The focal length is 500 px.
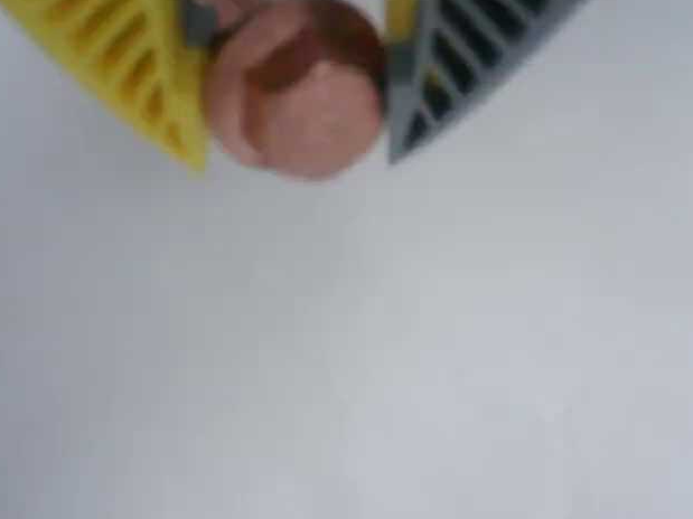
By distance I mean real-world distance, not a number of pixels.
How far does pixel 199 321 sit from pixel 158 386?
0.087 feet

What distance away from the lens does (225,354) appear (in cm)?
17.6

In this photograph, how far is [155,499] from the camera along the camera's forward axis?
18.1cm

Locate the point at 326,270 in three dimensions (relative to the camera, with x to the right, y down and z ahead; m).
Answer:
(-0.007, 0.004, 0.178)

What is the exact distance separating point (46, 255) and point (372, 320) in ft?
0.36

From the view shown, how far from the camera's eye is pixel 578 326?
205 mm

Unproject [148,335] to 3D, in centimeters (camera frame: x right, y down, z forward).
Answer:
(-6.6, 2.5, 16.9)

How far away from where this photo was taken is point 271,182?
0.552 ft

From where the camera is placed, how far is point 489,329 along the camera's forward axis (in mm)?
196

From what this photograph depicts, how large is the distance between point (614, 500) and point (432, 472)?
90 mm

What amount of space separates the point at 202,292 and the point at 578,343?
0.15 metres

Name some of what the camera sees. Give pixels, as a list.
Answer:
- copper bolt (305,93)

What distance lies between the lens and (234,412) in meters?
0.18

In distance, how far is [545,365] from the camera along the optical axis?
204mm

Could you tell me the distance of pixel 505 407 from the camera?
20.4cm
